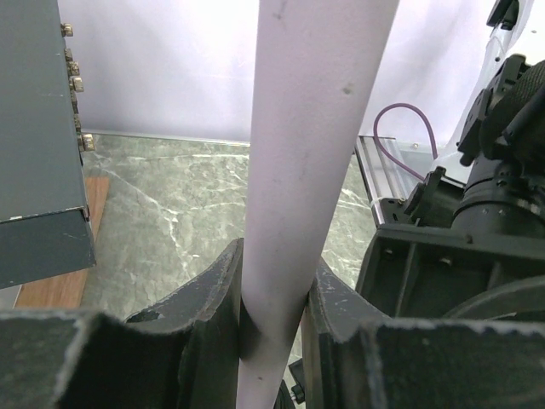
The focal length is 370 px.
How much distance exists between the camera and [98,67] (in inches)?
25.61

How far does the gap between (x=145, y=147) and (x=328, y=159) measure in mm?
650

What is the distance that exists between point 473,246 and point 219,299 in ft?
0.432

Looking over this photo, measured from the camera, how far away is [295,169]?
0.240 ft

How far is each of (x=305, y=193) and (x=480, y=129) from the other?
0.222 metres

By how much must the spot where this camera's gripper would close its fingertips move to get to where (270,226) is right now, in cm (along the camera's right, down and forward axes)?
(-0.2, -1.3, -6.5)

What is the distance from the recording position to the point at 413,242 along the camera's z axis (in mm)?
181

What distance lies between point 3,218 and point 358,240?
0.489 m

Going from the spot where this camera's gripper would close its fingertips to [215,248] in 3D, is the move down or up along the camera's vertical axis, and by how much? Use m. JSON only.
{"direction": "down", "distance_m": 0.044}

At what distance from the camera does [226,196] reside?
1.985ft

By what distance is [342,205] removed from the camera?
2.031 feet

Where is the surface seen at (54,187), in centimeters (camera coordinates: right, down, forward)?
(-9.4, -0.7, 16.3)

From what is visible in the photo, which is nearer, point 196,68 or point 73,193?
point 73,193

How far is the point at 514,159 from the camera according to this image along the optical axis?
0.223m

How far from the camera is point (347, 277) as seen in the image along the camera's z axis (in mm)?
519

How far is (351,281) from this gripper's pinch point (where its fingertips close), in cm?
39.1

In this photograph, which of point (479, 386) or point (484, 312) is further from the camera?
point (484, 312)

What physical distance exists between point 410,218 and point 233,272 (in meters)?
0.431

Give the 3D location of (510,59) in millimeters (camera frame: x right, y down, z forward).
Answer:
(190, -116, 281)

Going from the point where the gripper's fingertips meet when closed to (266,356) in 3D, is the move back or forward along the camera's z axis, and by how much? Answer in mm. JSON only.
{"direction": "back", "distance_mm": 33}

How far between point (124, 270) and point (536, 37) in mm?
512

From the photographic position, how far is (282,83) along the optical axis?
6.4 centimetres

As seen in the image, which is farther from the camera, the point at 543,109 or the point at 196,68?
the point at 196,68

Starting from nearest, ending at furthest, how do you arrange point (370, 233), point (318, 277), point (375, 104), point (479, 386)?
point (479, 386) → point (318, 277) → point (370, 233) → point (375, 104)

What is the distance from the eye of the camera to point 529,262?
0.499 feet

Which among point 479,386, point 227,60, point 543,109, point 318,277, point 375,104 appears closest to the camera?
point 479,386

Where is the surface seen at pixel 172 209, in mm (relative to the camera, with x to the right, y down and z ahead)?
(-153, 7, 575)
